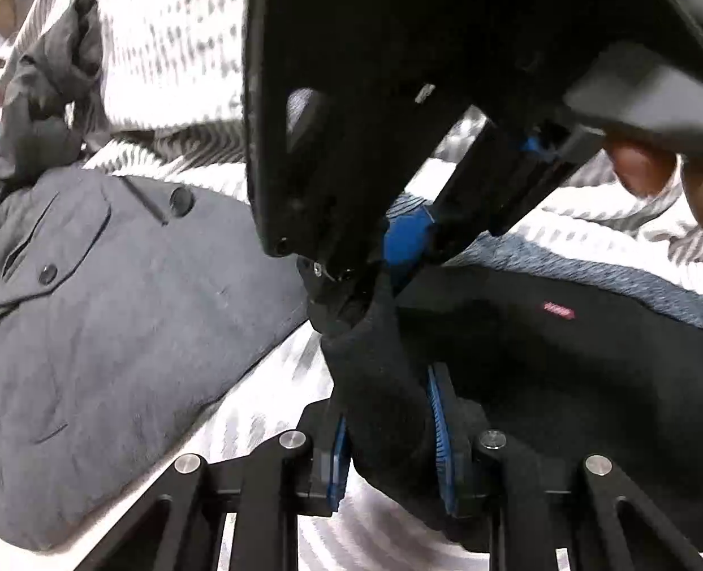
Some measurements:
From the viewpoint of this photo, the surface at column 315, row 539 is 15.6 cm away.
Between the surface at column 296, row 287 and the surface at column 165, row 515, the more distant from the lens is the surface at column 296, row 287.
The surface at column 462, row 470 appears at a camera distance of 6.4 cm.
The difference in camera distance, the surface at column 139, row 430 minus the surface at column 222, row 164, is -18.3 cm.
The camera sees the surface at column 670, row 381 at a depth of 15.9 cm.
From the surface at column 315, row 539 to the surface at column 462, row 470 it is 14.4 cm.
